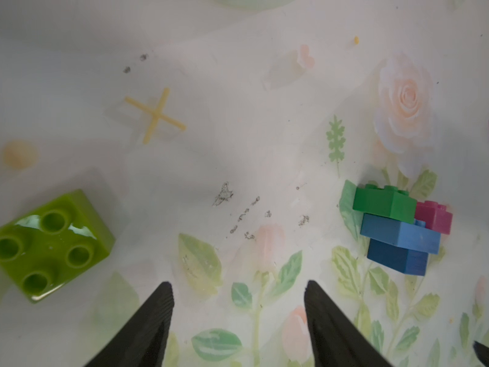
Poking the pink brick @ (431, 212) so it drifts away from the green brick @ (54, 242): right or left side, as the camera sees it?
left

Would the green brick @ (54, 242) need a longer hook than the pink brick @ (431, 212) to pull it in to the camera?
no

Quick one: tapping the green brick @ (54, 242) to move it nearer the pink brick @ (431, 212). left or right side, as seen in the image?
left

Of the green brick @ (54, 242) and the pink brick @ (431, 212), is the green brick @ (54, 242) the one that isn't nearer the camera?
no

